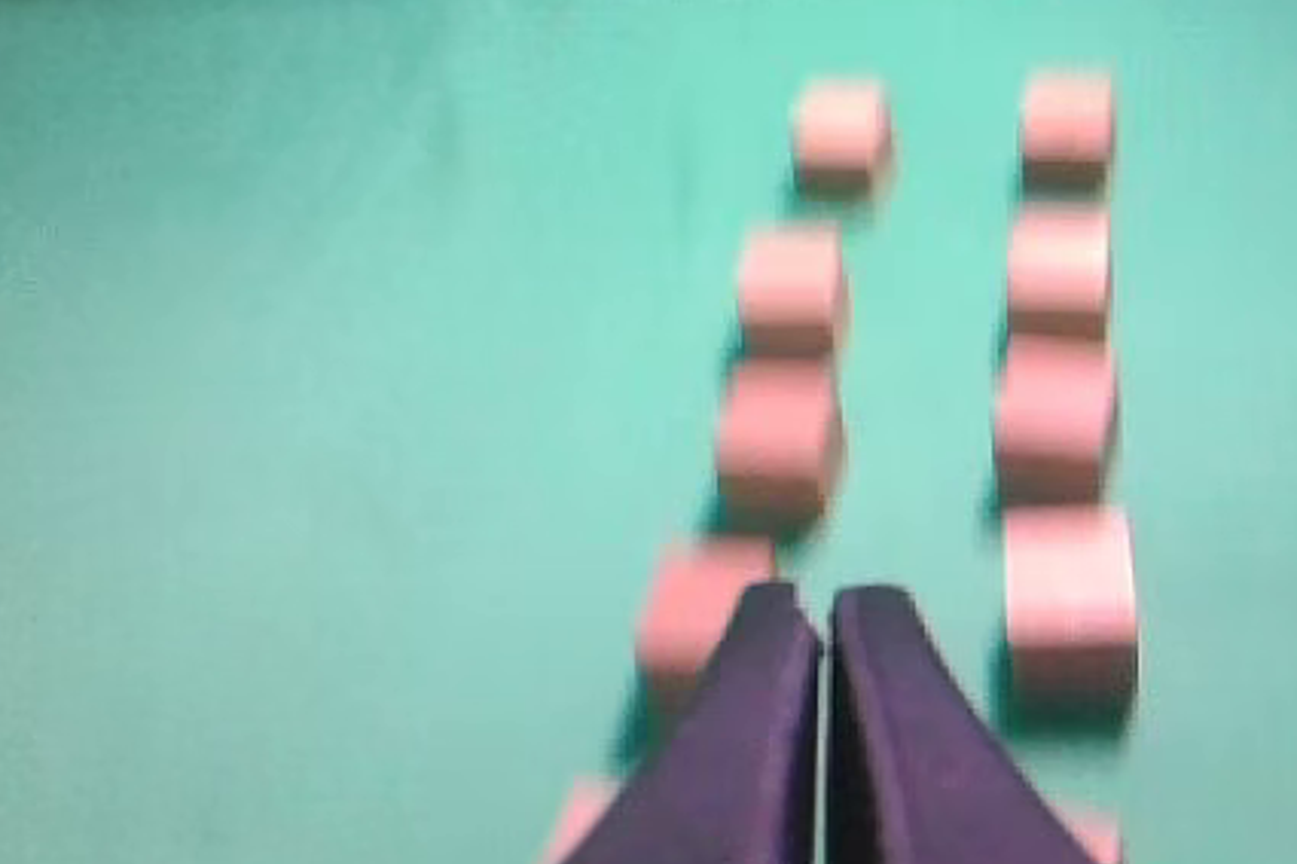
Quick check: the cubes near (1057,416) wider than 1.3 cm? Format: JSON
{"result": true}
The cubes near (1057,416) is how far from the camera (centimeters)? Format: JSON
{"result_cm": 39.5}
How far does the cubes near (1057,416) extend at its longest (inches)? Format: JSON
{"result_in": 1.7}
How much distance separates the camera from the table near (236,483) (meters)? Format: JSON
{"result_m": 0.446}
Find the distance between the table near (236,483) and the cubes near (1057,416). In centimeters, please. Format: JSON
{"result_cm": 24.2}
